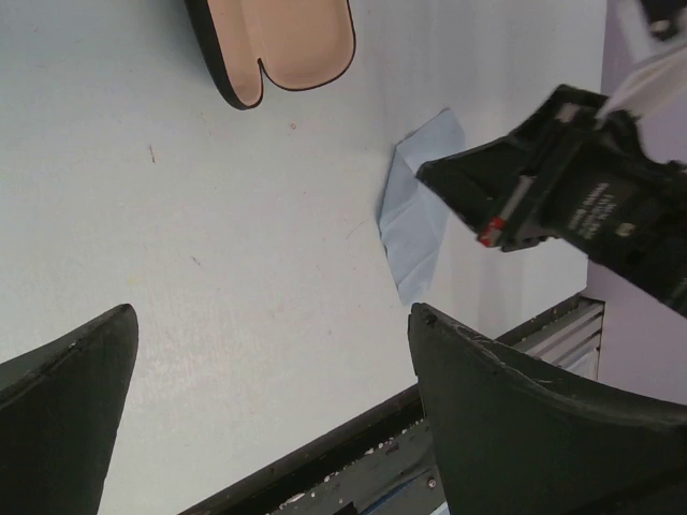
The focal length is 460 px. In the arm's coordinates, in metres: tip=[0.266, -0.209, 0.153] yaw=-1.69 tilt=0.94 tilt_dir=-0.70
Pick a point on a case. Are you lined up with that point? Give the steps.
Case: at (286, 38)
Going straight down, the gripper lands at: (124, 263)
Error right in the picture ≈ 0.100 m
Error up in the picture ≈ 0.135 m
Picture right, in the arm's axes = (cos(yaw), sin(yaw)) = (cos(-1.69), sin(-1.69)) = (-0.119, -0.993)
Picture up, in the arm's axes = (-sin(yaw), cos(yaw)) = (0.993, -0.119)
Move = error right × picture right + error up × picture up = 0.100 × (-0.119, -0.993) + 0.135 × (0.993, -0.119) = (0.122, -0.115) m
New position = tip + move = (0.266, -0.209) + (0.122, -0.115) = (0.388, -0.324) m
Length of the move = √(0.122² + (-0.115)²) = 0.168 m
Lined up (within 0.02 m)? 0.168 ≥ 0.02, so no
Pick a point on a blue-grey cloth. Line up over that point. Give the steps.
Blue-grey cloth: at (415, 211)
Going straight down, the gripper lands at: (124, 263)
Error right in the picture ≈ 0.262 m
Error up in the picture ≈ 0.022 m
Picture right, in the arm's axes = (cos(yaw), sin(yaw)) = (cos(-1.69), sin(-1.69)) = (-0.119, -0.993)
Picture up, in the arm's axes = (-sin(yaw), cos(yaw)) = (0.993, -0.119)
Move = error right × picture right + error up × picture up = 0.262 × (-0.119, -0.993) + 0.022 × (0.993, -0.119) = (-0.009, -0.263) m
New position = tip + move = (0.266, -0.209) + (-0.009, -0.263) = (0.257, -0.472) m
Length of the move = √((-0.009)² + (-0.263)²) = 0.263 m
Lined up already (within 0.02 m)? 0.263 ≥ 0.02, so no
